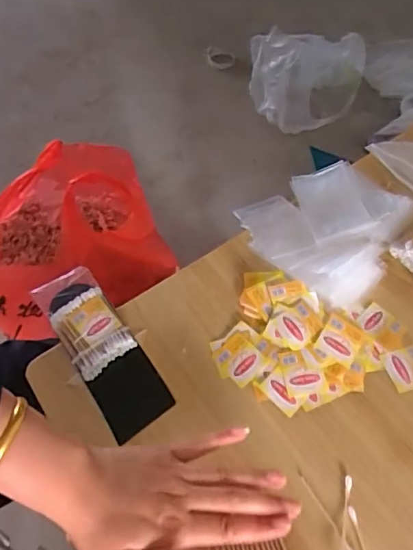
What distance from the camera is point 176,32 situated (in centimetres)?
173.6

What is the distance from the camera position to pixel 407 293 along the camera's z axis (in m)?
0.552

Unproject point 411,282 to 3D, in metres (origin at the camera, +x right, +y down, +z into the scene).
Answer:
(0.220, 0.005, 0.560)

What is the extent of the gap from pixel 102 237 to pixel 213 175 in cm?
51.7

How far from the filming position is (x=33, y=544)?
926 mm

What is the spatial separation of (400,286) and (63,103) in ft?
4.148

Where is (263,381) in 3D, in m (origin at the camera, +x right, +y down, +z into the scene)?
(0.054, 0.099, 0.506)

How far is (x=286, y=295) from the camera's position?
544 millimetres

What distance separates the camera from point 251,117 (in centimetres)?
146.2

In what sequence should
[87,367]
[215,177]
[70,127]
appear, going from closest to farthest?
[87,367] < [215,177] < [70,127]

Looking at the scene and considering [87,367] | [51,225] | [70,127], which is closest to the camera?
[87,367]

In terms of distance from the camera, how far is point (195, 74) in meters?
1.578

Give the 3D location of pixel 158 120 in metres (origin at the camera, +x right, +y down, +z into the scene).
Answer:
(-0.137, -0.448, 1.430)

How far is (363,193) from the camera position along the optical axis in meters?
0.605

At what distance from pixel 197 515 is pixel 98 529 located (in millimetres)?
73

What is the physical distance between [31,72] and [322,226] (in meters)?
1.333

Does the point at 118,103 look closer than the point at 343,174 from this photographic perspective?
No

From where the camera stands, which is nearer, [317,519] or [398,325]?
[317,519]

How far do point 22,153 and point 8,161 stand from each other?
54mm

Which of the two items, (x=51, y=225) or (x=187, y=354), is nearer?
(x=187, y=354)

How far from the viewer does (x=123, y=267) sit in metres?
0.955

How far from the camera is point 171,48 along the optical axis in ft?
5.480

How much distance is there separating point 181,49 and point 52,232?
38.05 inches
